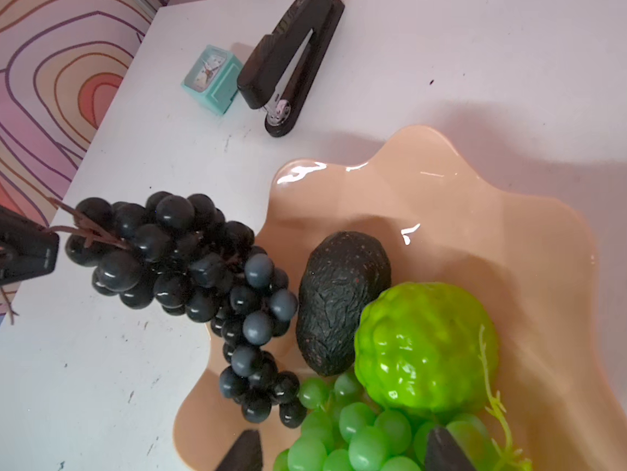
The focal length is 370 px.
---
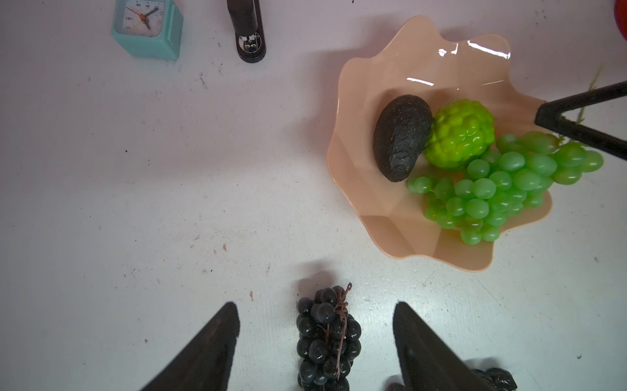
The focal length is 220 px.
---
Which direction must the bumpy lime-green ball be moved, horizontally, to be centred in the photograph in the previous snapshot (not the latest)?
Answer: left
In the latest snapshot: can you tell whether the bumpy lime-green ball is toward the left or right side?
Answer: right
